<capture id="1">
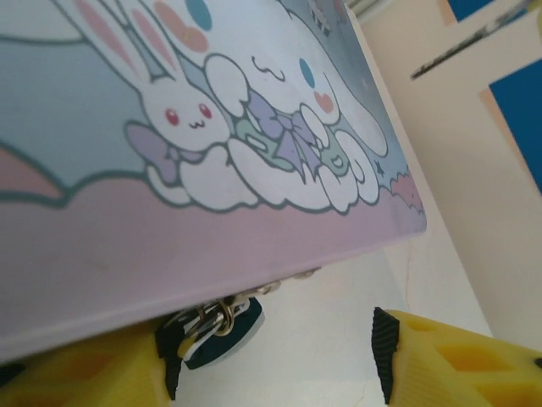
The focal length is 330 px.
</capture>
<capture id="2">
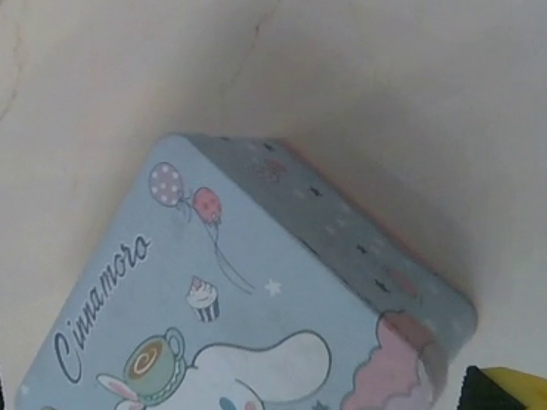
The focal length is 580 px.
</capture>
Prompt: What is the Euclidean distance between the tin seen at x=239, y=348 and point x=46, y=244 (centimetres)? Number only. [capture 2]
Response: 21.0

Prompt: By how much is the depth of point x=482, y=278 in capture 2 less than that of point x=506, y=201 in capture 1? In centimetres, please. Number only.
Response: 26.4

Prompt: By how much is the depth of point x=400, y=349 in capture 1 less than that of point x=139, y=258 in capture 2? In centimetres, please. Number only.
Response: 14.8

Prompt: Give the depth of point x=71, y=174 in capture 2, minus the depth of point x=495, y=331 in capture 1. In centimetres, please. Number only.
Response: -17.1

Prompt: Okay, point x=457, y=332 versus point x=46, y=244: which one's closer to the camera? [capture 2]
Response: point x=457, y=332

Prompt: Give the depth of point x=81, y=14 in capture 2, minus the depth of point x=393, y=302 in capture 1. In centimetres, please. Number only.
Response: 7.3

